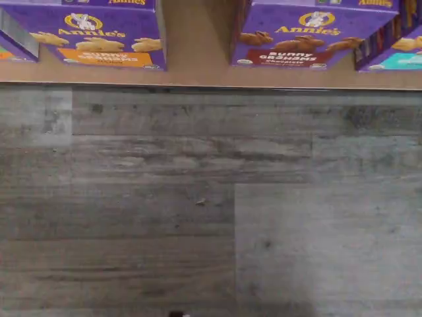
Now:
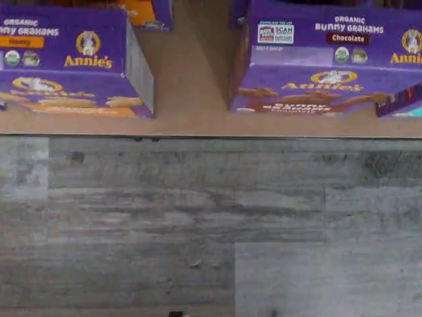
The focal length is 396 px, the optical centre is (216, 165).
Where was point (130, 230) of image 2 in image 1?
[143, 172]
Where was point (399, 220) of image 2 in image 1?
[375, 165]
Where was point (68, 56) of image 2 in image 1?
out of view
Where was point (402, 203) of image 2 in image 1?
[378, 150]
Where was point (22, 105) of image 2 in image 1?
[59, 51]
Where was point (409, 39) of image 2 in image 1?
out of view
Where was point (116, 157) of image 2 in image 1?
[131, 109]
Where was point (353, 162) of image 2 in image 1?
[336, 115]
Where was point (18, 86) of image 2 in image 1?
[67, 24]
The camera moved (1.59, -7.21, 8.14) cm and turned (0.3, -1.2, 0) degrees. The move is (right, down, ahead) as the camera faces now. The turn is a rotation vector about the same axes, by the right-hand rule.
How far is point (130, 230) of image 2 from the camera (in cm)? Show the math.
Same point in image 1: (143, 172)
Lens distortion: small
Without the rotation = (143, 172) rotated by (-0.3, 1.2, 0) degrees = (152, 174)
Parallax in y = 174 − 230 = -56 px
Pixels from centre = 174 − 165 = 9 px
Depth = (focal length × move down − pixels from centre × move ahead) / parallax = (396 × (-7.21) − 9 × 8.14) / (-56) = (-2855.16 − 73.26) / (-56) = -2928.42 / (-56) = 52.3 cm
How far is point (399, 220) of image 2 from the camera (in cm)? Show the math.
Same point in image 1: (375, 165)
Lens distortion: small
Without the rotation = (375, 165) rotated by (-0.3, 1.2, 0) degrees = (385, 167)
Parallax in y = 167 − 220 = -53 px
Pixels from centre = 167 − 165 = 2 px
Depth = (focal length × move down − pixels from centre × move ahead) / parallax = (396 × (-7.21) − 2 × 8.14) / (-53) = (-2855.16 − 16.28) / (-53) = -2871.44 / (-53) = 54.2 cm
